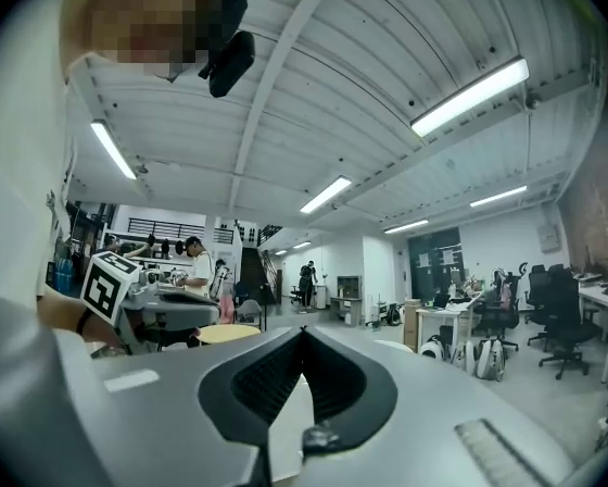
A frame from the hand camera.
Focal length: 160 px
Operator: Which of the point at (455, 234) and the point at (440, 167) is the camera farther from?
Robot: The point at (455, 234).
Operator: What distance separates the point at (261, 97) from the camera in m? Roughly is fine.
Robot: Approximately 1.1 m.
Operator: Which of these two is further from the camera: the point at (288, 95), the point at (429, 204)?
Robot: The point at (429, 204).
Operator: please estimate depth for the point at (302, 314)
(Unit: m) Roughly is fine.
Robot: Approximately 4.0 m.
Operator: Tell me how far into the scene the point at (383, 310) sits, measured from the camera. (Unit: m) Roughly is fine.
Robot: Approximately 3.7 m.
